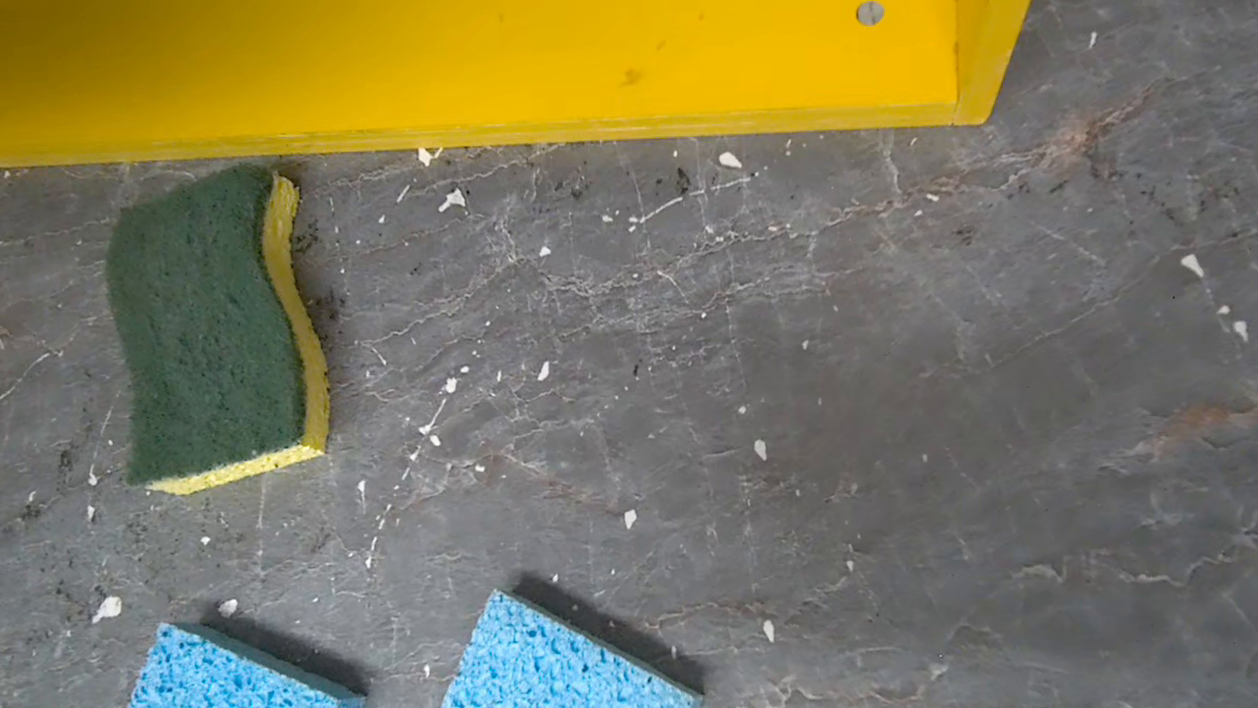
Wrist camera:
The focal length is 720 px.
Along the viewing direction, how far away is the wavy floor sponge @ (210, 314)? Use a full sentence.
The wavy floor sponge @ (210, 314) lies at roughly 26.8 cm from the camera.
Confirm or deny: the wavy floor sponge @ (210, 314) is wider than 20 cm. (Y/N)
N
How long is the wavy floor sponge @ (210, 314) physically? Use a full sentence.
The real-world length of the wavy floor sponge @ (210, 314) comes to approximately 11.3 cm.
